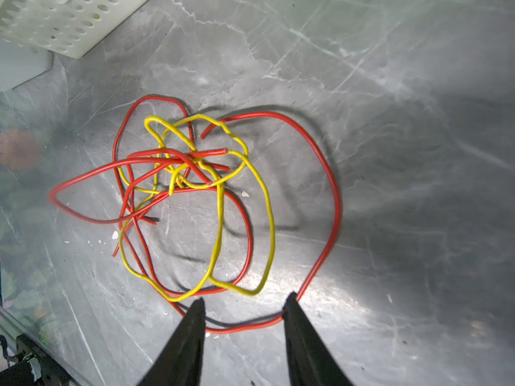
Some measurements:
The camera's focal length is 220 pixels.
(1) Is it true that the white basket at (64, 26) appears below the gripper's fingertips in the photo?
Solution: no
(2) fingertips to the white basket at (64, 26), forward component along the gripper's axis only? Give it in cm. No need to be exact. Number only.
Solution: 20
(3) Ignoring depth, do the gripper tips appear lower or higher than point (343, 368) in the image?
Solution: higher
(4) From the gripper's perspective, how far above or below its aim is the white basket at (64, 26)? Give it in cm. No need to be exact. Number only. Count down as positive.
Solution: -13
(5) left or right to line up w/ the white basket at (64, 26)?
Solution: left
